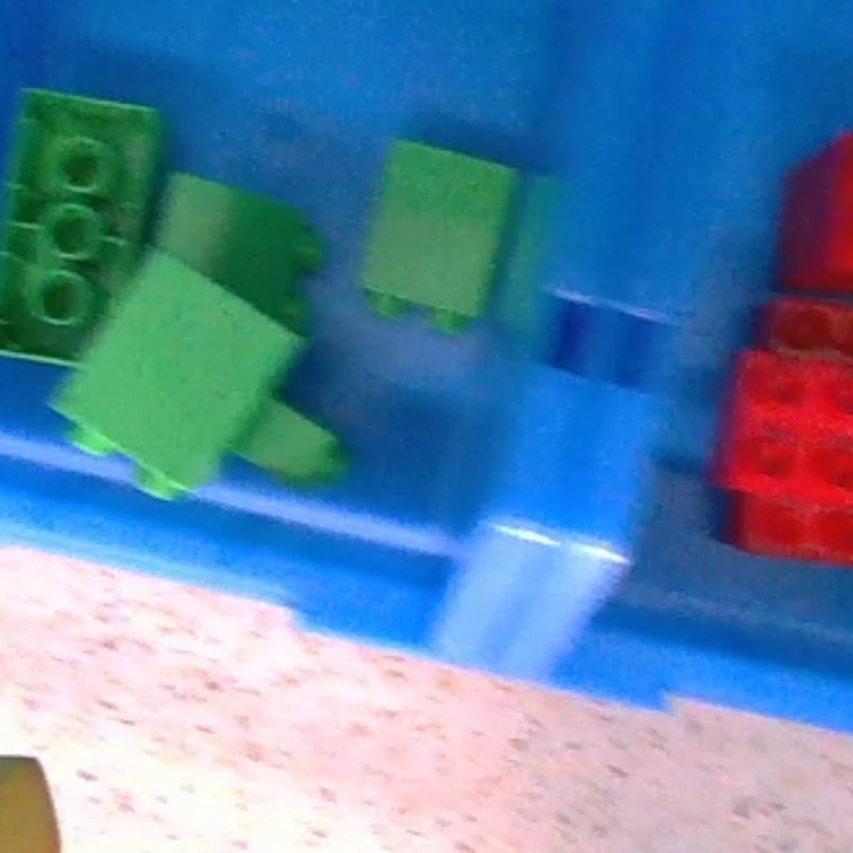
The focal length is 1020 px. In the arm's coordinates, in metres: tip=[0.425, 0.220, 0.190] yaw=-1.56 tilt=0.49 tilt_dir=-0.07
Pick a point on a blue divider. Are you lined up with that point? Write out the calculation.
Blue divider: at (563, 423)
Going straight down, the gripper lands at: (438, 623)
Error right in the picture ≈ 0.018 m
Error up in the picture ≈ 0.038 m
Picture right, in the arm's axes = (cos(yaw), sin(yaw)) = (cos(-1.56), sin(-1.56)) = (0.011, -1.000)
Picture up, in the arm's axes = (-sin(yaw), cos(yaw)) = (1.000, 0.011)
Move = error right × picture right + error up × picture up = 0.018 × (0.011, -1.000) + 0.038 × (1.000, 0.011) = (0.038, -0.018) m
Target = tip + move = (0.425, 0.220) + (0.038, -0.018) = (0.463, 0.202) m
Length of the move = √(0.038² + (-0.018)²) = 0.042 m
Lined up (within 0.02 m)? 0.042 ≥ 0.02, so no
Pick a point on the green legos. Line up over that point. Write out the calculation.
Green legos: at (164, 304)
Going straight down, the gripper lands at: (438, 623)
Error right in the picture ≈ -0.055 m
Error up in the picture ≈ 0.065 m
Picture right, in the arm's axes = (cos(yaw), sin(yaw)) = (cos(-1.56), sin(-1.56)) = (0.011, -1.000)
Picture up, in the arm's axes = (-sin(yaw), cos(yaw)) = (1.000, 0.011)
Move = error right × picture right + error up × picture up = -0.055 × (0.011, -1.000) + 0.065 × (1.000, 0.011) = (0.064, 0.056) m
Target = tip + move = (0.425, 0.220) + (0.064, 0.056) = (0.489, 0.276) m
Length of the move = √(0.064² + 0.056²) = 0.085 m
Lined up to begin with (within 0.02 m)? 0.085 ≥ 0.02, so no
